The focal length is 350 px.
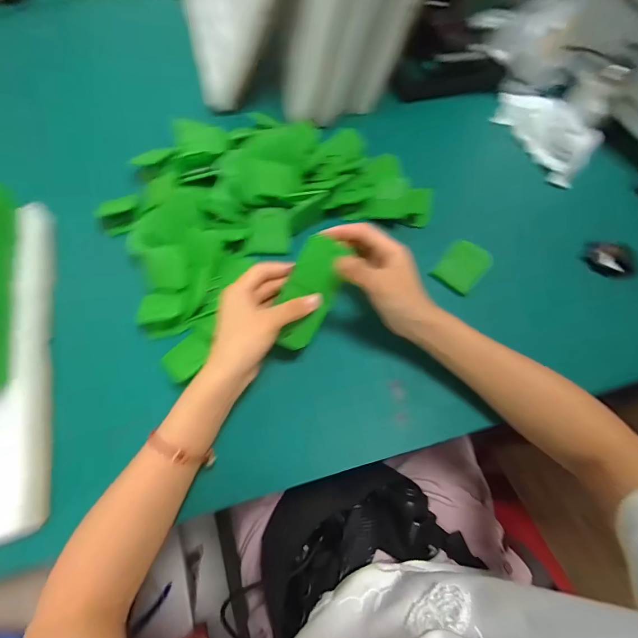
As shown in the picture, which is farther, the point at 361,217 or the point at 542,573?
the point at 542,573

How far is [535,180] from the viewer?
20.27 inches

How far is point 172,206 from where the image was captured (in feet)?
1.357

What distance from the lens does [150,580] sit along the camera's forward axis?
592 mm

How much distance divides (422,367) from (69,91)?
920mm

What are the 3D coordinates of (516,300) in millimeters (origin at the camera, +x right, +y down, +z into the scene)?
(349, -33, 616)

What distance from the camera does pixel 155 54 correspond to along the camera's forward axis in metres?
0.739

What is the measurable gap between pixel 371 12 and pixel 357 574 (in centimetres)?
63.6

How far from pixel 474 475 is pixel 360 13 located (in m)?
0.630

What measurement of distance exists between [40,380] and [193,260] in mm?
191

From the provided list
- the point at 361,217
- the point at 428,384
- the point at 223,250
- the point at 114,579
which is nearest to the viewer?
the point at 114,579

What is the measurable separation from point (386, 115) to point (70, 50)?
0.678 metres

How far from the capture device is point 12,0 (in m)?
0.648

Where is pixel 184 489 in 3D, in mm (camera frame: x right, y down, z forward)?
(-117, 147, 301)

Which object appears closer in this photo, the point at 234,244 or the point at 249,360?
the point at 249,360

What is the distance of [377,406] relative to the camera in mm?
353

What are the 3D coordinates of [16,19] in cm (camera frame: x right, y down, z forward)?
(-57.8, -57.3, 66.5)

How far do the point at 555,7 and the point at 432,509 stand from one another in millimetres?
724

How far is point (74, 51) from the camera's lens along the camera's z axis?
0.721 meters

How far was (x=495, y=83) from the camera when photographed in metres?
0.594

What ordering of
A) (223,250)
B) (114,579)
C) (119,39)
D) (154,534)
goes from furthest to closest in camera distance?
(119,39) → (223,250) → (154,534) → (114,579)

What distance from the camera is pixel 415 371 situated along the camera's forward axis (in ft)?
1.187

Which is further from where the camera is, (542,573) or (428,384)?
(542,573)
